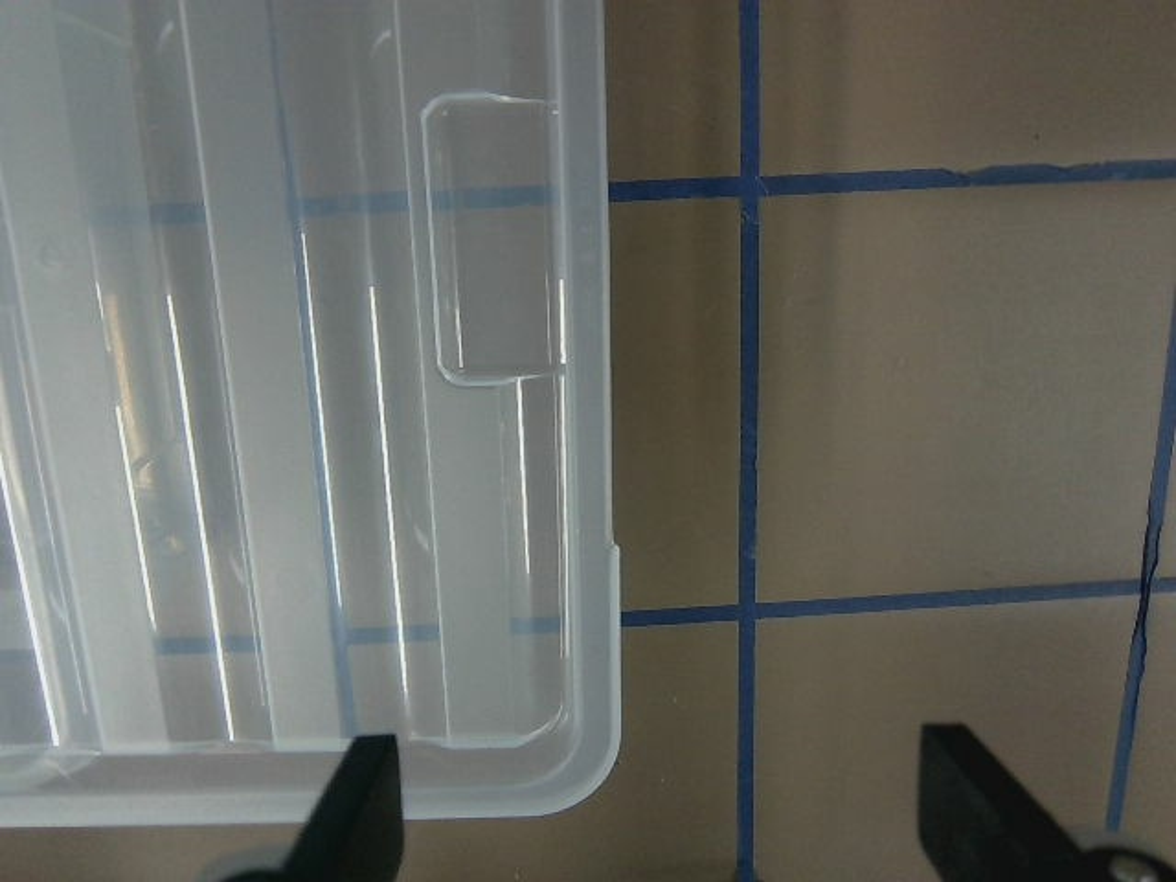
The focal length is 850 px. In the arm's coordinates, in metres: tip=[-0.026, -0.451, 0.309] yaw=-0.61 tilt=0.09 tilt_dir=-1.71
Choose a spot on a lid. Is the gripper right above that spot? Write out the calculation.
Lid: pixel (304, 298)
Going straight down, the gripper lands at: (604, 505)
Offset right in the picture: about -0.147 m
Offset up in the picture: about 0.081 m
Picture right, in the arm's axes = (cos(yaw), sin(yaw)) = (cos(-0.61), sin(-0.61)) = (0.820, -0.573)
Picture up, in the arm's axes = (-sin(yaw), cos(yaw)) = (0.573, 0.820)
Move = offset right * picture right + offset up * picture up = -0.147 * (0.820, -0.573) + 0.081 * (0.573, 0.820) = (-0.074, 0.151) m
Target = tip + move = (-0.026, -0.451) + (-0.074, 0.151) = (-0.100, -0.300) m
Length of the move = sqrt((-0.074)^2 + 0.151^2) = 0.168 m
Lined up (within 0.02 m)? 0.168 >= 0.02, so no
